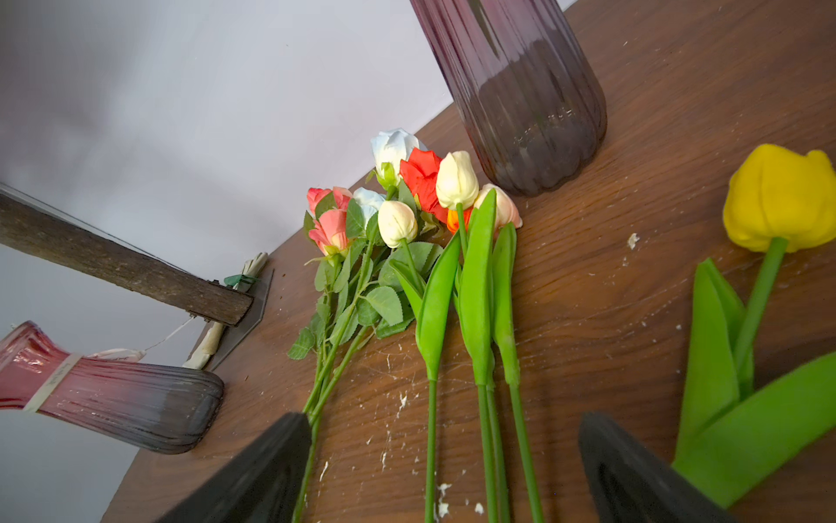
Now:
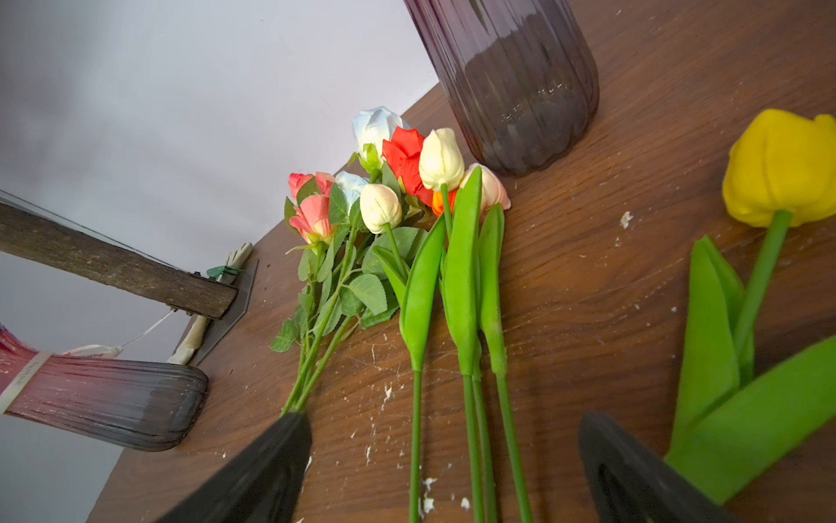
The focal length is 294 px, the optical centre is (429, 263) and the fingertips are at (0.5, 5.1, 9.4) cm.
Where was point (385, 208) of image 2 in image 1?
[402, 224]
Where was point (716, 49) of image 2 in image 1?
[718, 82]
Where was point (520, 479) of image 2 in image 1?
[533, 485]
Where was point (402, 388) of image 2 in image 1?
[417, 397]
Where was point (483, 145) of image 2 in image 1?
[496, 166]
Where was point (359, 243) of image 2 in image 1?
[375, 256]
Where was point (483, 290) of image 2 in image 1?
[496, 305]
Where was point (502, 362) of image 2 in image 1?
[515, 373]
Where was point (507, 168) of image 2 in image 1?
[519, 188]
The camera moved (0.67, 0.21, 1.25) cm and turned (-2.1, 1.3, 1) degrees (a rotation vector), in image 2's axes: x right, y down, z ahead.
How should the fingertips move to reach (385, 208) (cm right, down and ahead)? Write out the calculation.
In image 1: (402, 224)
Lens distortion: small
With the camera's turn undone = (402, 224) rotated by (2.1, -1.3, -1) degrees = (394, 213)
Parallax in x = 394 - 385 = 9 px, too small to triangulate
Depth by eye ≈ 26.1 cm
Right of the camera ≈ -4.0 cm
Down from the camera ≈ -4.5 cm
From the fingertips = (right, down, depth) - fingertips = (-4.0, -4.5, 26.1) - (0.5, 5.1, 9.4) = (-4.5, -9.6, 16.7) cm
Would closing now pinch that exact spot? no
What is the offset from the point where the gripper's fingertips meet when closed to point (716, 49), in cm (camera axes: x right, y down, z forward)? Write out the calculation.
In image 1: (718, 82)
Lens distortion: small
With the camera's turn undone = (718, 82) rotated by (2.1, -1.3, -1) degrees = (708, 66)
Parallax in y = 66 - 49 = 17 px
Pixels from centre = 66 - 263 = -197 px
Depth = (focal length * move down - pixels from centre * move ahead) / parallax = (294 * 0.21 - (-197) * 1.25) / 17 = (61.74 - (-246.25)) / 17 = 307.99 / 17 = 18.1 cm
Right of the camera ≈ 17.7 cm
Down from the camera ≈ -12.3 cm
From the fingertips = (right, down, depth) - fingertips = (17.7, -12.3, 18.1) - (0.5, 5.1, 9.4) = (17.2, -17.4, 8.7) cm
Would closing now pinch that exact spot? no
